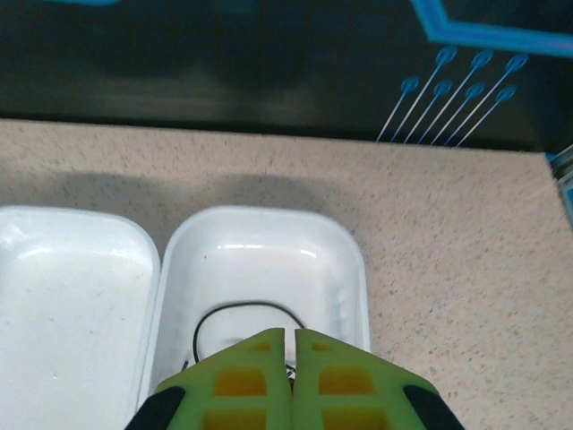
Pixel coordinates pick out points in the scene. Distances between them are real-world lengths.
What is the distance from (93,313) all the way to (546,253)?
48.3 cm

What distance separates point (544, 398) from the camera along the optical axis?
336mm

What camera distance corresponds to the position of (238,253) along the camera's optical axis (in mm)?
345

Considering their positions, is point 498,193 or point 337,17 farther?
point 498,193

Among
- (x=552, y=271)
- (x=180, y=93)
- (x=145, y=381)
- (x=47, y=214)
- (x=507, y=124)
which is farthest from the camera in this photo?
(x=507, y=124)

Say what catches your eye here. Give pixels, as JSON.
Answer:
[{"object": "black cable", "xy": [250, 304]}]

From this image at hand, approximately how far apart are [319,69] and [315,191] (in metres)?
0.126

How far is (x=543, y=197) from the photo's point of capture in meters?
0.434

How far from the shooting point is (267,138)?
412 mm

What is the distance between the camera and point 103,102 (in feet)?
1.204

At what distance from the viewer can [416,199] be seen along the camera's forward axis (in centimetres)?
40.6

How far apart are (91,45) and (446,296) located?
16.32 inches

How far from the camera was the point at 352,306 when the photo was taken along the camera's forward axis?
30.0cm

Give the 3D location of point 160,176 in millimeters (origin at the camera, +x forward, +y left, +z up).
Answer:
(374, 136, 45)

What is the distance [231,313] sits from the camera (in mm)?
324

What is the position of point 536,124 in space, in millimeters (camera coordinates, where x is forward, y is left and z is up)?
(422, -303, 114)

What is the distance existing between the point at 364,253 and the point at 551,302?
21.2cm

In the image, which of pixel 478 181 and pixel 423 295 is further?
pixel 478 181
